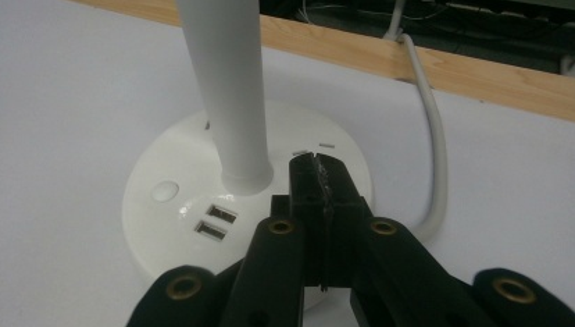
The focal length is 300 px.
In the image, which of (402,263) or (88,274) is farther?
(88,274)

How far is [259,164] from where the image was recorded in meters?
0.127

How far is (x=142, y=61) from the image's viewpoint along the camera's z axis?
0.851 ft

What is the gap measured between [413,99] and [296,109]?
0.335ft

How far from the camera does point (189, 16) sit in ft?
0.264

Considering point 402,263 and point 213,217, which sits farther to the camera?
point 213,217

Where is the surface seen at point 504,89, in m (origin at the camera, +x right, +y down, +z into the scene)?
(0.188, -0.064, 0.261)

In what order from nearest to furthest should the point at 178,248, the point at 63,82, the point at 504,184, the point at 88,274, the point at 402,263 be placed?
the point at 402,263
the point at 178,248
the point at 88,274
the point at 504,184
the point at 63,82

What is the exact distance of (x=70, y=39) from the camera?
285mm

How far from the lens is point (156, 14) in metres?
0.339

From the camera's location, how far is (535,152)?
191 mm

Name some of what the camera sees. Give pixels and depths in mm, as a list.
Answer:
- stem (229, 88): 96 mm

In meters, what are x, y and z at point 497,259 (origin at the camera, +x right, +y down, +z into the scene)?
(0.103, 0.047, 0.147)

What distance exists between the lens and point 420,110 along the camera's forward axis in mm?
217

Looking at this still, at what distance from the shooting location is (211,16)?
0.079 meters

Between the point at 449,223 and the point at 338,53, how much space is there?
0.203 metres

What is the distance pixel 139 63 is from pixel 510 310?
11.33 inches

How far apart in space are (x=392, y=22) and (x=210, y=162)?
1466mm
